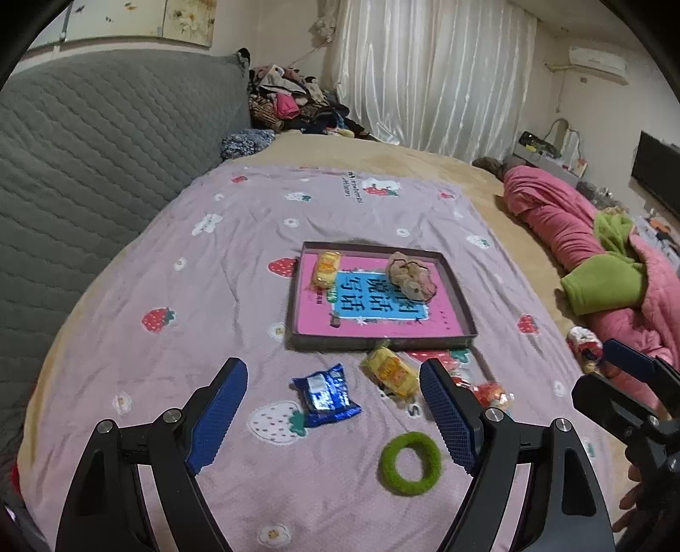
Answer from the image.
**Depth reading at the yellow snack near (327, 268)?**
Roughly 47.7 cm.

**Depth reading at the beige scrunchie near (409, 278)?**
Roughly 46.0 cm.

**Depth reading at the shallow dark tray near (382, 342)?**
Roughly 37.0 cm.

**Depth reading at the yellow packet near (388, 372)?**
Roughly 34.1 cm.

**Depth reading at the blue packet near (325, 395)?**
Roughly 30.9 cm.

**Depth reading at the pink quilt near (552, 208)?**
Roughly 68.2 cm.

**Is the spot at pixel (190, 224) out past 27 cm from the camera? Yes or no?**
Yes.

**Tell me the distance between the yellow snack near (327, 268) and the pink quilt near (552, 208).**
Roughly 87.2 cm.

